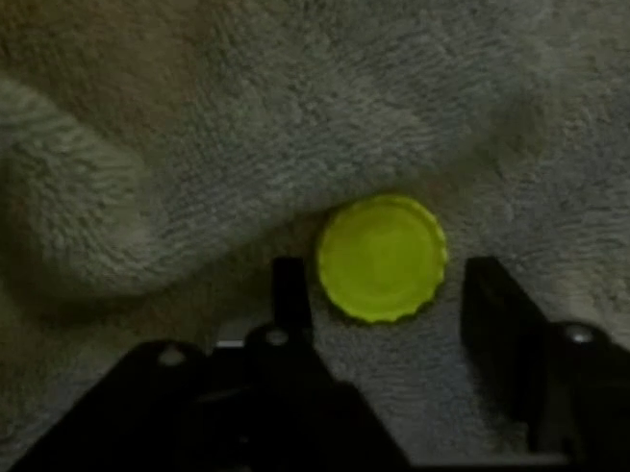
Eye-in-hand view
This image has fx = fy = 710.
Q1. Not the length, the width: how wide is the round yellow plastic-looking cap? Roughly is fine. Write numbers in words.
A1. Three centimetres.

Q2. Where along the depth axis is the round yellow plastic-looking cap, counting from the camera? Roughly is fine. Write numbers in words.
A2. Sixteen centimetres.

